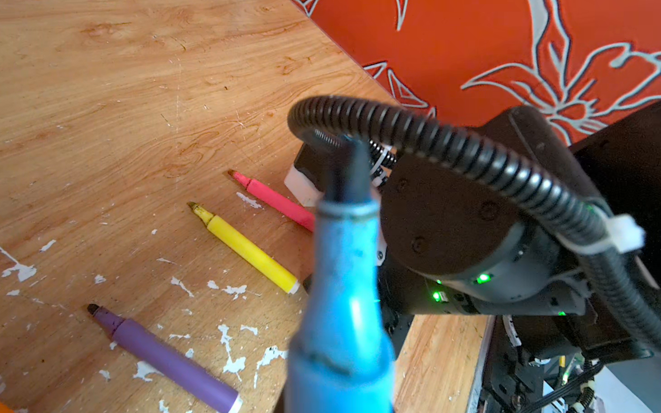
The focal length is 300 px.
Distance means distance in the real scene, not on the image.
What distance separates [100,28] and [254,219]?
28.2 centimetres

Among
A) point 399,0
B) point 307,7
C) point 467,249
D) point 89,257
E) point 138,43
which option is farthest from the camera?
point 307,7

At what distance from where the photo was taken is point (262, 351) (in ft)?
0.826

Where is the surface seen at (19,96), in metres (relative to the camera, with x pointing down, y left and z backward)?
(-0.092, 0.278, -0.267)

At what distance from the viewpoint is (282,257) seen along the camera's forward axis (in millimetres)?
303

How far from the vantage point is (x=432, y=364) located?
31.6 cm

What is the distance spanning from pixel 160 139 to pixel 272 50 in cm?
25.1

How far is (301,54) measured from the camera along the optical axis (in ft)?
1.663

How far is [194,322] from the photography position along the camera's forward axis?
24.0 cm

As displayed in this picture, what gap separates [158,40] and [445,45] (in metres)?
0.472

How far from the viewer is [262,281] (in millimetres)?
281

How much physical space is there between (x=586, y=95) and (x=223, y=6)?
0.595m

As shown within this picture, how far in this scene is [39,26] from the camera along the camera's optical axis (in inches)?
12.23

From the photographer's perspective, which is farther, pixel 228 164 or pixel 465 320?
pixel 465 320

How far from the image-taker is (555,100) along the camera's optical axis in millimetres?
513

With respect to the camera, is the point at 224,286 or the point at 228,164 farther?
the point at 228,164

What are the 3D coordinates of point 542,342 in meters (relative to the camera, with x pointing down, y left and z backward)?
(0.145, -0.241, -0.354)

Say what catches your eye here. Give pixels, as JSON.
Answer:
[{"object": "blue pen", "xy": [336, 362]}]
